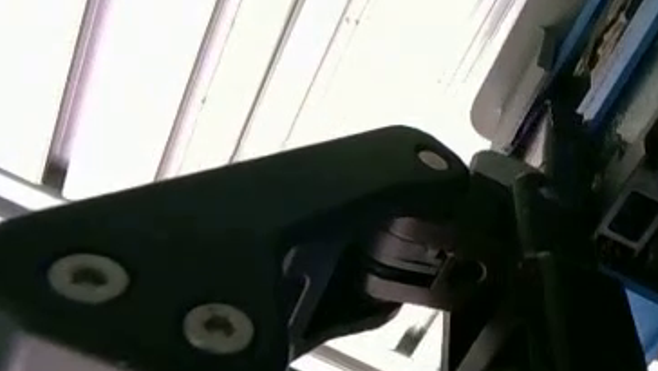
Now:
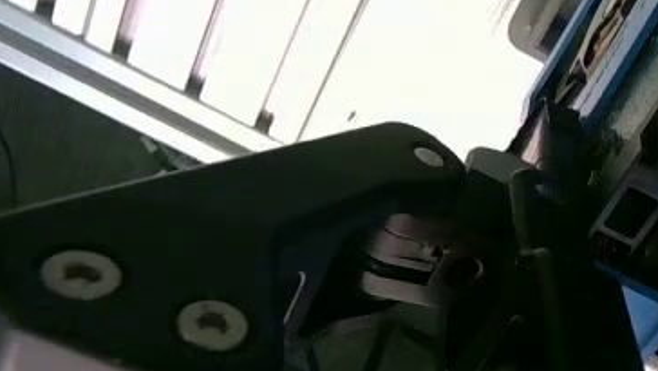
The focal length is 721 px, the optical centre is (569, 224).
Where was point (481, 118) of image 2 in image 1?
hidden
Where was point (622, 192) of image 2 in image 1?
moved
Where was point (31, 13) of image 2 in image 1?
out of view
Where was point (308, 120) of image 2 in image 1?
hidden
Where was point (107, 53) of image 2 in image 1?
out of view
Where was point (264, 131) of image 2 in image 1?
hidden
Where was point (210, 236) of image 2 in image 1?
on the gripper
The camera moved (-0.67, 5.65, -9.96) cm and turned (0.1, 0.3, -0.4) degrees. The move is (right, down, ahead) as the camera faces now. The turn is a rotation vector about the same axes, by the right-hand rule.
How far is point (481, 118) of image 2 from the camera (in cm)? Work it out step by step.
Same point in image 1: hidden, so can't triangulate
Depth ≈ 39.4 cm
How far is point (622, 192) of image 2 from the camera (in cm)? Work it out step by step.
Same point in image 1: it moved, so can't triangulate
Depth ≈ 11.3 cm
